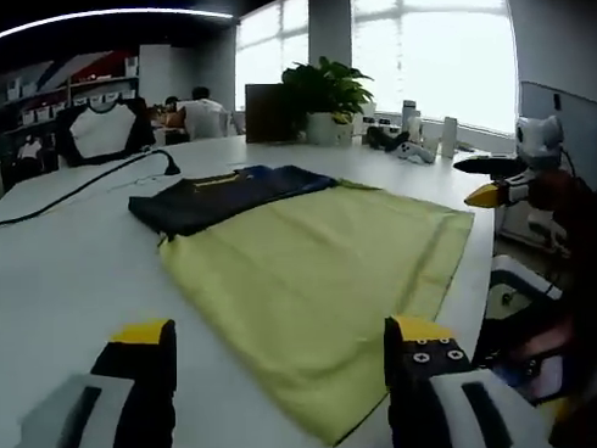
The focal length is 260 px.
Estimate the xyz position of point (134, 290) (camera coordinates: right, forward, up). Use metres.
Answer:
(-0.136, 0.179, -0.058)

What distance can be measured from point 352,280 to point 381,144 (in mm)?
878

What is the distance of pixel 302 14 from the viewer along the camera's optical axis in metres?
2.526

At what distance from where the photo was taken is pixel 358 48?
7.384 ft

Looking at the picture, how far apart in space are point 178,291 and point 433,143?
0.952 metres

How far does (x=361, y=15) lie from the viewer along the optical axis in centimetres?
204.5

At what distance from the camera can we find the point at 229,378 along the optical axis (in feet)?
0.398

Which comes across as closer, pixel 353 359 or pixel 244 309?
pixel 353 359

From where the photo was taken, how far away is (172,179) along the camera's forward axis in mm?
482

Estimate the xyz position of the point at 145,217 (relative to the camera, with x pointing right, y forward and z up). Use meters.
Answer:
(-0.200, 0.294, 0.006)

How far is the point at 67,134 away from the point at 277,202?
1.022m

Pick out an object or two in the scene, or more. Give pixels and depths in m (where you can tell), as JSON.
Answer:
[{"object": "dark folded garment", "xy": [226, 196], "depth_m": 0.373}, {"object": "yellow-green mat", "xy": [323, 272], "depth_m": 0.218}, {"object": "white table", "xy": [43, 284]}]

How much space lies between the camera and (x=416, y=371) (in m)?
0.067

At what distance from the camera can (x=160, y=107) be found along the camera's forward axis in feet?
8.493

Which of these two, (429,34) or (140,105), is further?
(429,34)

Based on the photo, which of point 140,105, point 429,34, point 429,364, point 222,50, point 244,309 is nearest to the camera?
point 429,364

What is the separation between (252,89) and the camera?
37.11 inches

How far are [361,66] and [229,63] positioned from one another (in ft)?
8.701
